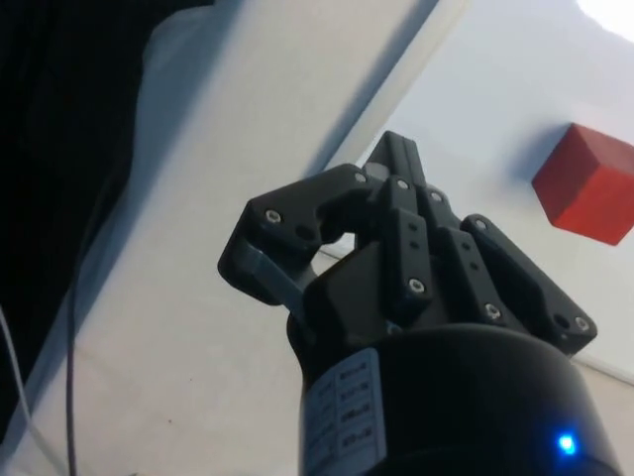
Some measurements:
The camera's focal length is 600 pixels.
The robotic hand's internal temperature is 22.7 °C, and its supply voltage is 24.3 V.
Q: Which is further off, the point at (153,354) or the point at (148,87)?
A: point at (153,354)
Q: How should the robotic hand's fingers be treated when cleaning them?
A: Wipe gently, without forcing the joints
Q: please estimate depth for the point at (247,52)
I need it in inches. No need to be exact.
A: 14
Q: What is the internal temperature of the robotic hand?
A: 22.7 °C
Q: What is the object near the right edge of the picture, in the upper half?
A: A red block
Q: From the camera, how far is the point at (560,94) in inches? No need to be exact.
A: 15
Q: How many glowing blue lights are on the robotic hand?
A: There is one glowing blue light.
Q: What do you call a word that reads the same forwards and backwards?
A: A word that reads the same in both directions is called a palindrome.
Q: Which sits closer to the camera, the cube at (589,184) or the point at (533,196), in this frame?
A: cube at (589,184)
